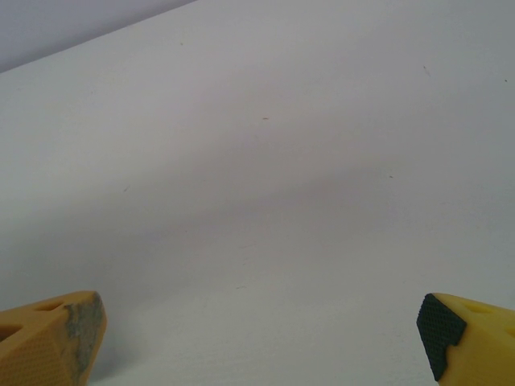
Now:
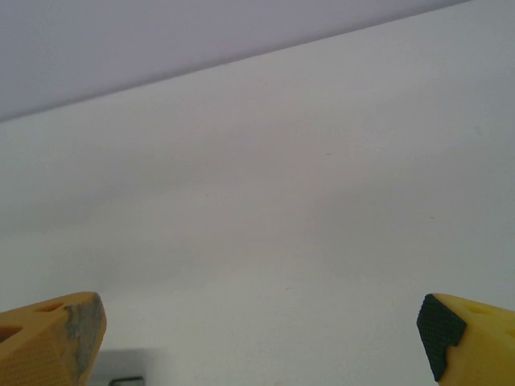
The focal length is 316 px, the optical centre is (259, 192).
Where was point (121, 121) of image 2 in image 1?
[11, 111]
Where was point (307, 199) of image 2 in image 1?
[249, 176]
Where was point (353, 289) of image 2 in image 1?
[316, 276]
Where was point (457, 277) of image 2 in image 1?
[428, 242]
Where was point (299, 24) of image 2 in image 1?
out of view
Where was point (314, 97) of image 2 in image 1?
[242, 55]
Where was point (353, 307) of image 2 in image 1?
[319, 297]
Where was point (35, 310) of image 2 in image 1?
on the gripper
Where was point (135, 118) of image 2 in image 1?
[29, 106]
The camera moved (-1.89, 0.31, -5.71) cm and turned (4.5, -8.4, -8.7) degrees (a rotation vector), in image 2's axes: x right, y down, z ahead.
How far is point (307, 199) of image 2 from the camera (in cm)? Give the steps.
In image 1: (249, 176)
Lens distortion: small
With the camera's turn undone = (249, 176) rotated by (-4.5, 8.4, 8.7) degrees = (296, 203)
Disparity in x = 296 - 307 = -11 px
Pixels from centre = 296 - 259 = 37 px
Depth = (focal length · move right - pixels from centre · move ahead) / disparity = (316 · (-1.89) - 37 · (-5.71)) / (-11) = (-597.24 - (-211.27)) / (-11) = -385.97 / (-11) = 35.1 cm
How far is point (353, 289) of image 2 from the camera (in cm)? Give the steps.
In image 1: (316, 276)
Lens distortion: small
With the camera's turn undone = (316, 276) rotated by (-4.5, 8.4, 8.7) degrees = (351, 319)
Disparity in y = 319 - 289 = 30 px
Pixels from centre = 319 - 192 = 127 px
Depth = (focal length · move down - pixels from centre · move ahead) / disparity = (316 · 0.31 - 127 · (-5.71)) / 30 = (97.96 - (-725.17)) / 30 = 823.13 / 30 = 27.4 cm
